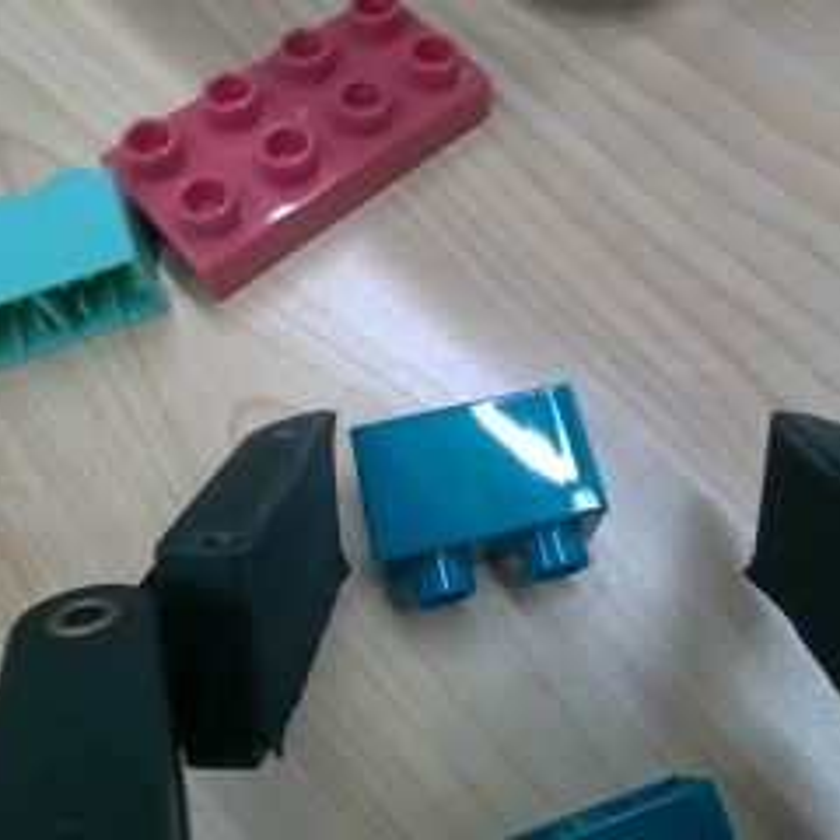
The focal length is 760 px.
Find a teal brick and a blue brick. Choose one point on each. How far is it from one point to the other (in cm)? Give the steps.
Teal brick: pixel (33, 260), depth ≈ 11.3 cm
Blue brick: pixel (481, 484), depth ≈ 10.0 cm
Gap across the image ≈ 7.5 cm
Depth gap = 11.3 - 10.0 = 1.3 cm
Total distance = √(gap across the image² + depth gap²) = √(7.5² + 1.3²) = 7.6 cm
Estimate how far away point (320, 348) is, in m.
0.126
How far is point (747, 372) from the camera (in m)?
0.126
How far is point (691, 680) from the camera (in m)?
0.106
